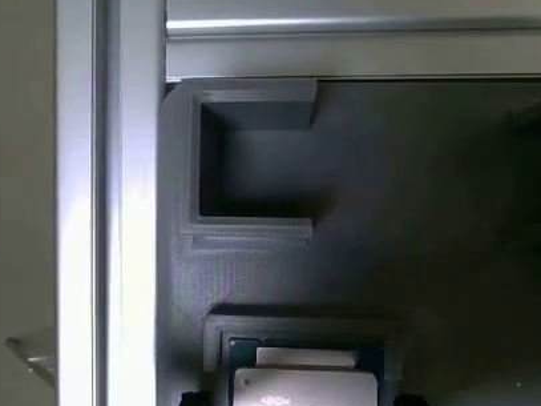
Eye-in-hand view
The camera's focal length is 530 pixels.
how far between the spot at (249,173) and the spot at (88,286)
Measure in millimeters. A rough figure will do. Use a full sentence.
The spot at (249,173) and the spot at (88,286) are 65 millimetres apart.
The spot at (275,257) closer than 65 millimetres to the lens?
Nope.
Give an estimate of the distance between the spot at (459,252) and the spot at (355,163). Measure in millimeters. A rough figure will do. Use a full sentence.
As the crow flies, the spot at (459,252) to the spot at (355,163) is 41 millimetres.
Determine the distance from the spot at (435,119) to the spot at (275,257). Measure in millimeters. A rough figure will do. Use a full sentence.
The 3D distance between the spot at (435,119) and the spot at (275,257) comes to 64 millimetres.
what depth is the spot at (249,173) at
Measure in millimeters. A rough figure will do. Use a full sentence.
The spot at (249,173) appears at a camera distance of 163 millimetres.
